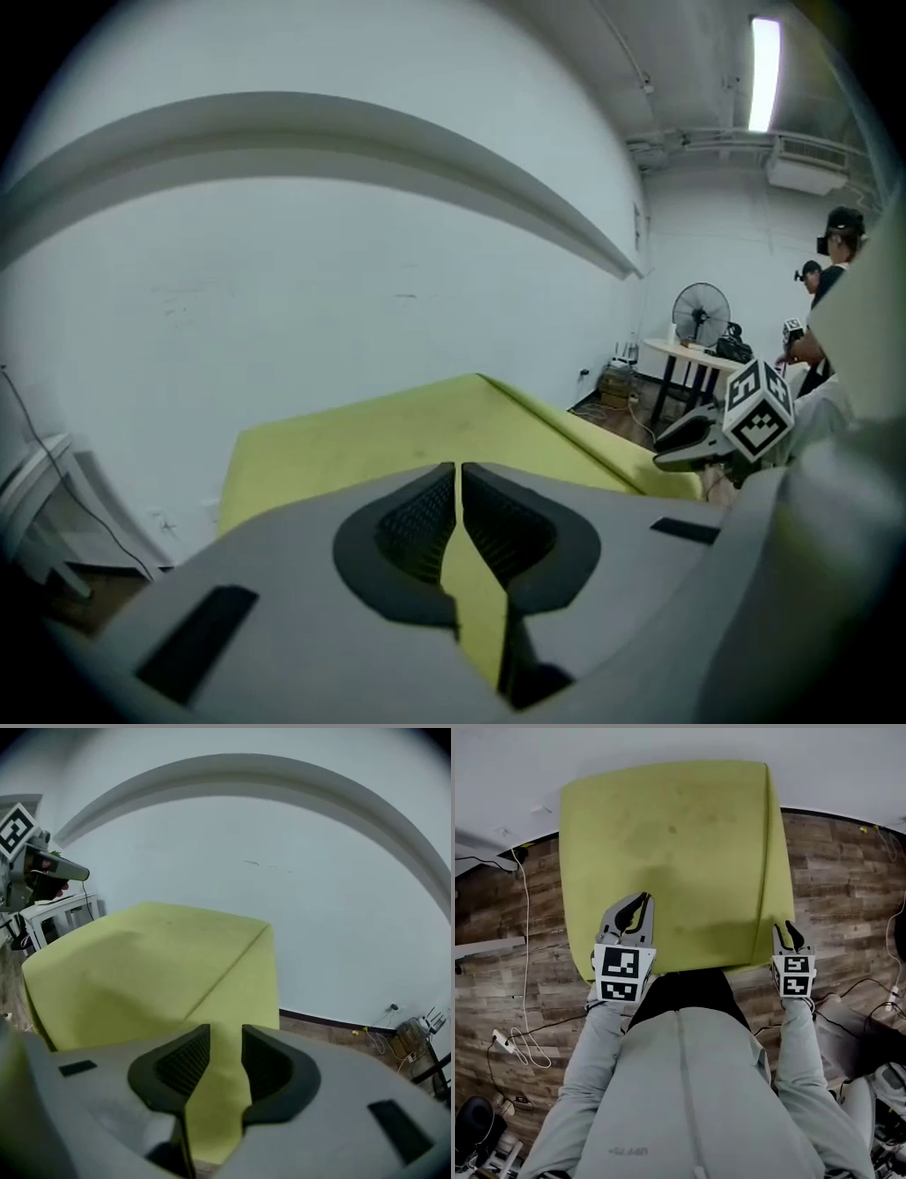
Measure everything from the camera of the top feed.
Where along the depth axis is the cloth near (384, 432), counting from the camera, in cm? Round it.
About 37 cm.
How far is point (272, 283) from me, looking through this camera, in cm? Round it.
About 42 cm.
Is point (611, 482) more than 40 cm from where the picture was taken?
No.
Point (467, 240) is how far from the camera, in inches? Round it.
About 28 in.
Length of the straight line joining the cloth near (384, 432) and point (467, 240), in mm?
About 691 mm.
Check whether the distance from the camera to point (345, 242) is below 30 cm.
No.
